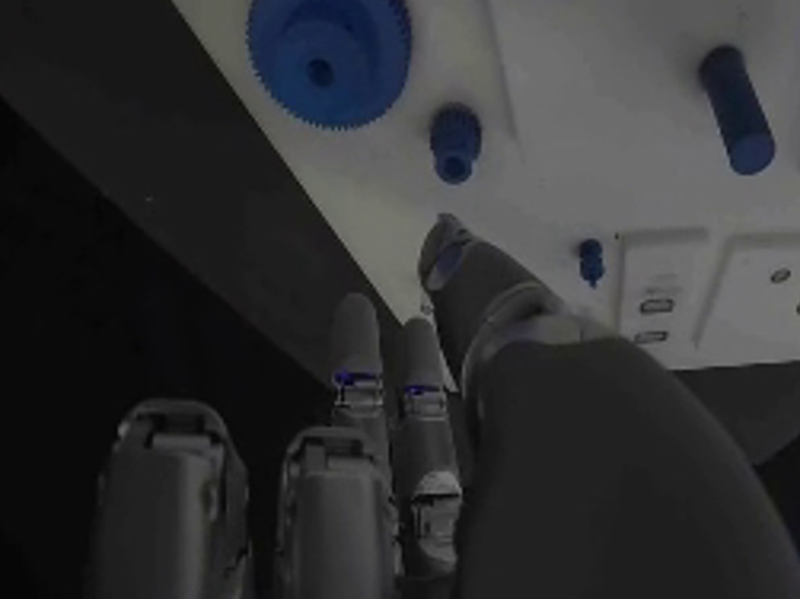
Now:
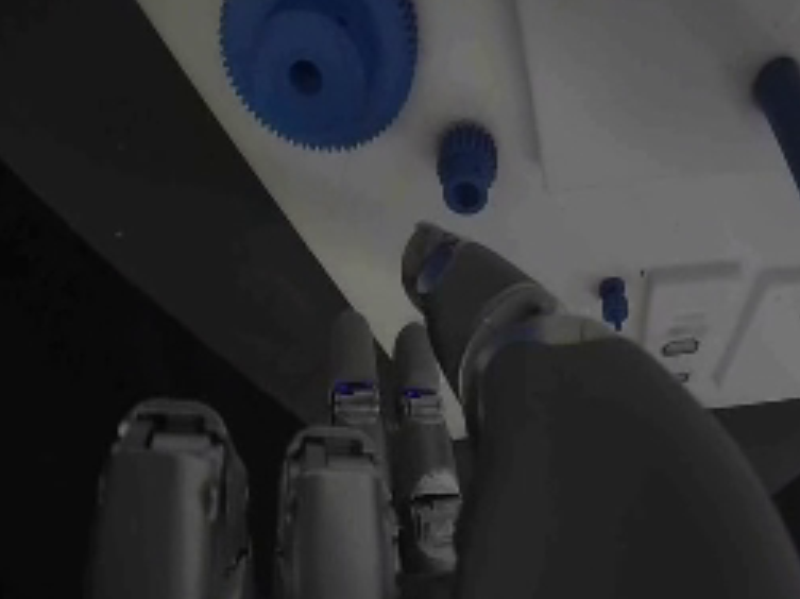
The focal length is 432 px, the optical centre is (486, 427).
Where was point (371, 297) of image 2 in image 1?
[377, 260]
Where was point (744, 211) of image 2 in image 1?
[706, 181]
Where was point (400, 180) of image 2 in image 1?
[399, 153]
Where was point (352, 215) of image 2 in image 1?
[358, 184]
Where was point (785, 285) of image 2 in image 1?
[752, 249]
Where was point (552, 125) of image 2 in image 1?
[525, 109]
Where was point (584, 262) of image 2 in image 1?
[563, 226]
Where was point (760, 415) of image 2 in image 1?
[742, 378]
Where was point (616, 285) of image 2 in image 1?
[593, 247]
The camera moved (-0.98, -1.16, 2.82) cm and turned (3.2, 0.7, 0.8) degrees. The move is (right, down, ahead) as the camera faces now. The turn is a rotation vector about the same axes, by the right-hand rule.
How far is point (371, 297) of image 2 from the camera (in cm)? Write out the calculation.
Same point in image 1: (377, 260)
Lens distortion: too large to triangulate
Estimated depth ≈ 21.7 cm
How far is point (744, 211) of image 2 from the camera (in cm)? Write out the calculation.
Same point in image 1: (706, 181)
Lens distortion: too large to triangulate
Estimated depth ≈ 16.4 cm
